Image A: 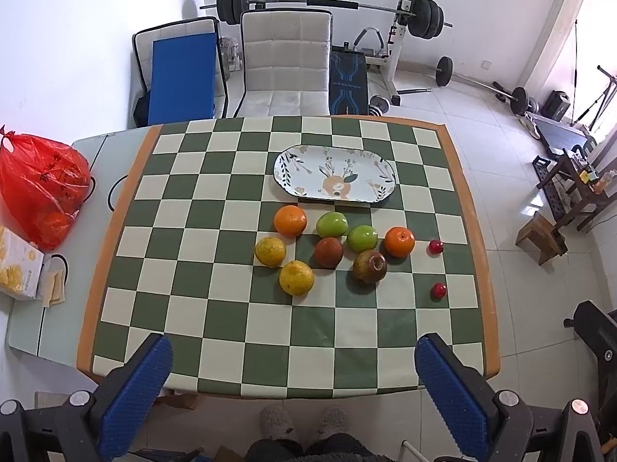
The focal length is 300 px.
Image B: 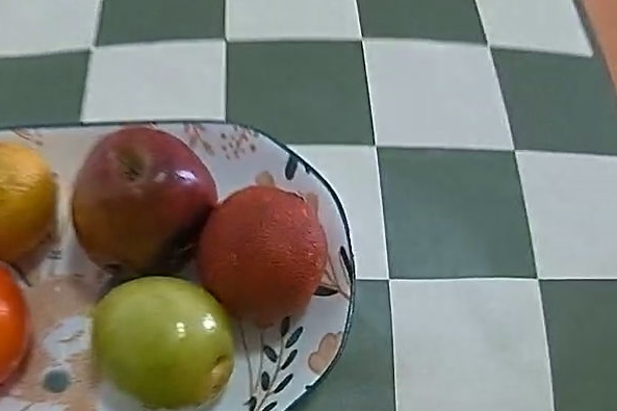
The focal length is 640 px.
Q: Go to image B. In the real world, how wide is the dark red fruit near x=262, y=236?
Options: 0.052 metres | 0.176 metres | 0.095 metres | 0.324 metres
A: 0.052 metres
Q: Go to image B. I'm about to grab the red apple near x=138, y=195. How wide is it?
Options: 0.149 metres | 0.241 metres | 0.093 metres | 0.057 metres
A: 0.057 metres
